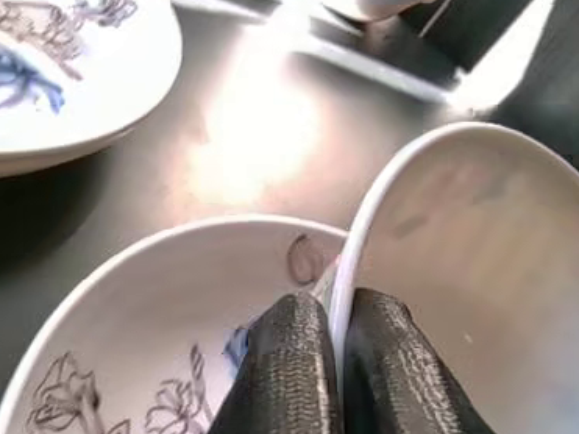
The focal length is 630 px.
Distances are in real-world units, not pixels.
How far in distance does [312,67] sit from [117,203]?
0.218 meters

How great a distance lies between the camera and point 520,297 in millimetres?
170

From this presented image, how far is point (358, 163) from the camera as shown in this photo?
36.9cm

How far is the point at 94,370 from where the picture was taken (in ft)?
0.524

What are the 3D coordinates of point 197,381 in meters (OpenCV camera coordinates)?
(-0.029, 0.052, 0.194)

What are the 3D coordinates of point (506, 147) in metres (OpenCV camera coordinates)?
(0.049, -0.015, 0.145)

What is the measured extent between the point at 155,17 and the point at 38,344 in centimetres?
18.6

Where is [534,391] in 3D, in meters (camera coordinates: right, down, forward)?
(0.068, 0.048, 0.172)

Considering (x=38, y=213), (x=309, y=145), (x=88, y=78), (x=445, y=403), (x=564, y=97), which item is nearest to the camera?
(x=445, y=403)

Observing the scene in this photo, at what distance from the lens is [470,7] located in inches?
24.21

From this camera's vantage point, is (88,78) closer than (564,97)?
Yes

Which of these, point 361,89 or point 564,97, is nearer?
point 361,89

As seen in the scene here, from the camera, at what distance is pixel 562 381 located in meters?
0.173

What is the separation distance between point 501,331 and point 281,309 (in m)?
0.107

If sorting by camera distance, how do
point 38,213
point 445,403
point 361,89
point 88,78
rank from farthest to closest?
point 361,89
point 88,78
point 38,213
point 445,403

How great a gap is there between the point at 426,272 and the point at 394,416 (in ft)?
0.296

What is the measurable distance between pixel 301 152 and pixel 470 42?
34.6 cm

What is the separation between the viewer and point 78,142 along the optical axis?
19.1cm

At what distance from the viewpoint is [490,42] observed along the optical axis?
0.605 m

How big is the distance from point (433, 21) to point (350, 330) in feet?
1.995

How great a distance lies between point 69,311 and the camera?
0.145m

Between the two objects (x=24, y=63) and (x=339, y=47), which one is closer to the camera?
(x=24, y=63)

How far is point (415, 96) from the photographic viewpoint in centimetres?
49.1
